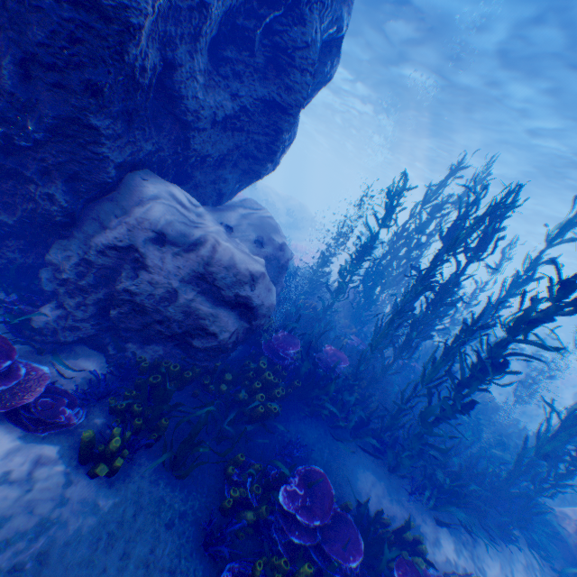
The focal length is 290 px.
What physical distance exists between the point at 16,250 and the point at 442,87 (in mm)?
19962

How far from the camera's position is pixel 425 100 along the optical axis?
59.6 ft

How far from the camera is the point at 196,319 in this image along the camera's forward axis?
501cm

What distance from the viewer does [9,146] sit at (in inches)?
154

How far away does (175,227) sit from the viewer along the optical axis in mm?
4941

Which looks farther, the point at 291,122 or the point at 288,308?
the point at 288,308

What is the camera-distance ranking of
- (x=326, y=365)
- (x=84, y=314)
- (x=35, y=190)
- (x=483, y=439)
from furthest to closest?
(x=483, y=439), (x=326, y=365), (x=84, y=314), (x=35, y=190)

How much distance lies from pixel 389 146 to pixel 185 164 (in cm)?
3099

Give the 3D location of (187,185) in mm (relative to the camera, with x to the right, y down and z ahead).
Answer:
(-2417, -2460, 6875)

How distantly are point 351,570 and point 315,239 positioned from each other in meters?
25.9

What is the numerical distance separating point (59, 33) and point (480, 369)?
27.4 ft

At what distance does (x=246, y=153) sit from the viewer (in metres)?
7.20

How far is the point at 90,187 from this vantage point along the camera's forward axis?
456 cm

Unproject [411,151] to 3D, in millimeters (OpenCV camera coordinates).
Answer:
(12170, -13597, 28531)

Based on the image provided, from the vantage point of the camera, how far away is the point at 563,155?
15562 mm

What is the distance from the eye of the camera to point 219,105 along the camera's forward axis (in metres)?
5.74

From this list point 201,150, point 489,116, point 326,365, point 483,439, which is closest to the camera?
point 201,150

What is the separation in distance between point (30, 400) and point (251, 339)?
13.9 ft

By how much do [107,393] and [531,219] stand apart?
36041 millimetres

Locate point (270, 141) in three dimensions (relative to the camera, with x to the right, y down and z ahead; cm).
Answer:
(-43, -360, 709)

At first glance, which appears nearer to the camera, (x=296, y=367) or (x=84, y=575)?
(x=84, y=575)

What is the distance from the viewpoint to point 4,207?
15.1 feet

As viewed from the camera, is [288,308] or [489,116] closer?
[288,308]
